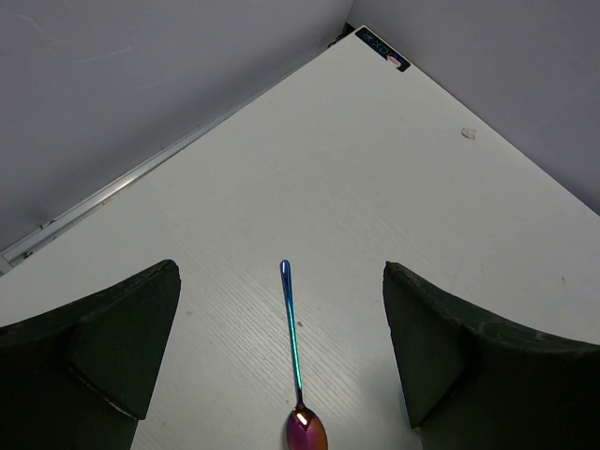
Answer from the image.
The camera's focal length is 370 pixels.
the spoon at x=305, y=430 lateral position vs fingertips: Right: 1.7 centimetres.
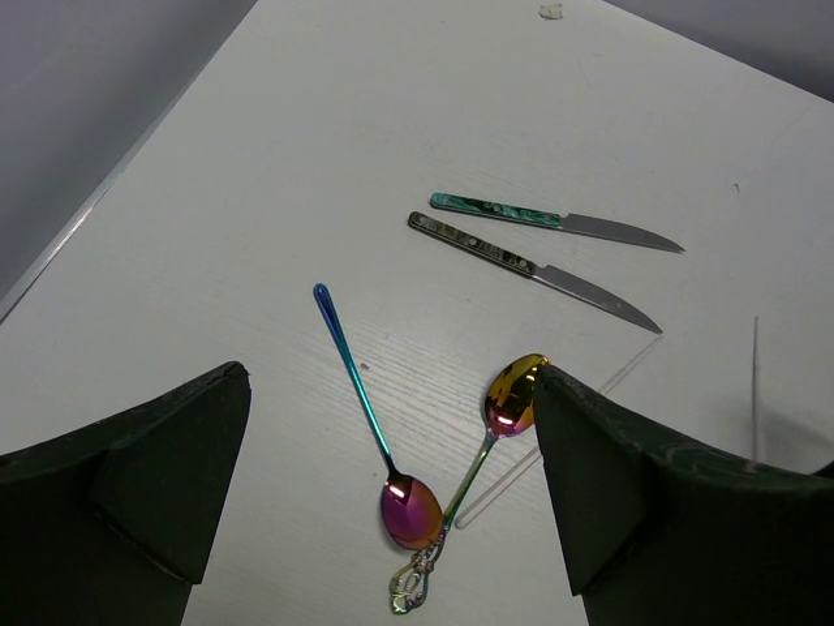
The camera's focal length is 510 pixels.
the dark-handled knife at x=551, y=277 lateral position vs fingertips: Right: 12.7 centimetres.
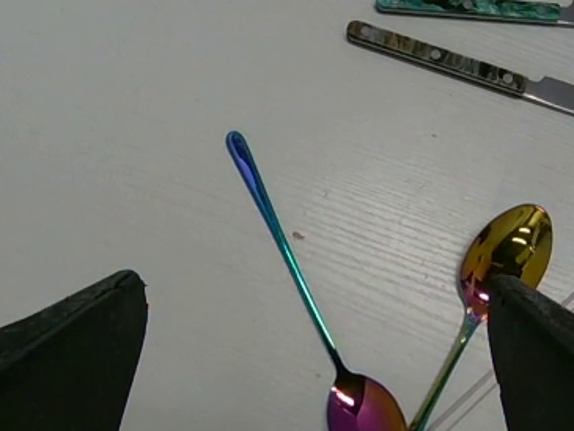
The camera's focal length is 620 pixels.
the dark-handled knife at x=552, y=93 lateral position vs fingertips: Right: 13.6 centimetres.
